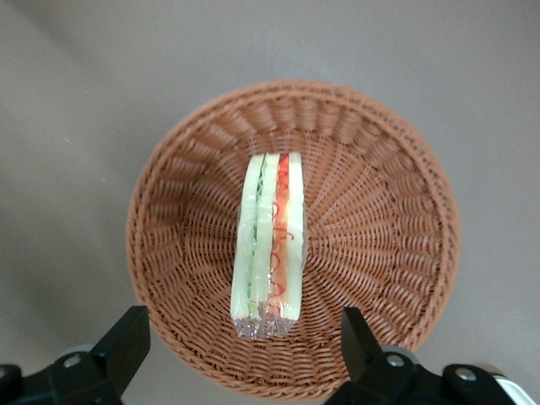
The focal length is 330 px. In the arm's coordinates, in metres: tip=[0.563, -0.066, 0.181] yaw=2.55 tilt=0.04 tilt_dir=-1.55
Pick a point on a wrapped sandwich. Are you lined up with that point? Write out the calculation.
Wrapped sandwich: pixel (270, 245)
Spot straight below the gripper: (256, 270)
Error right in the picture ~ 0.009 m
Error up in the picture ~ 0.014 m
Picture right, in the arm's axes = (cos(yaw), sin(yaw)) = (cos(2.55), sin(2.55)) = (-0.830, 0.558)
Picture up, in the arm's axes = (-sin(yaw), cos(yaw)) = (-0.558, -0.830)
Move = error right * picture right + error up * picture up = 0.009 * (-0.830, 0.558) + 0.014 * (-0.558, -0.830) = (-0.015, -0.007) m
New position = tip + move = (0.563, -0.066) + (-0.015, -0.007) = (0.548, -0.073) m
Distance to move = sqrt((-0.015)**2 + (-0.007)**2) = 0.017 m
Lined up (within 0.02 m)? 0.017 < 0.02, so yes
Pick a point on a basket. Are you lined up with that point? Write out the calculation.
Basket: pixel (371, 229)
Spot straight below the gripper: (256, 270)
Error right in the picture ~ 0.106 m
Error up in the picture ~ 0.009 m
Picture right, in the arm's axes = (cos(yaw), sin(yaw)) = (cos(2.55), sin(2.55)) = (-0.830, 0.558)
Picture up, in the arm's axes = (-sin(yaw), cos(yaw)) = (-0.558, -0.830)
Move = error right * picture right + error up * picture up = 0.106 * (-0.830, 0.558) + 0.009 * (-0.558, -0.830) = (-0.093, 0.052) m
New position = tip + move = (0.563, -0.066) + (-0.093, 0.052) = (0.470, -0.014) m
Distance to move = sqrt((-0.093)**2 + 0.052**2) = 0.107 m
Lined up (within 0.02 m)? 0.107 >= 0.02, so no
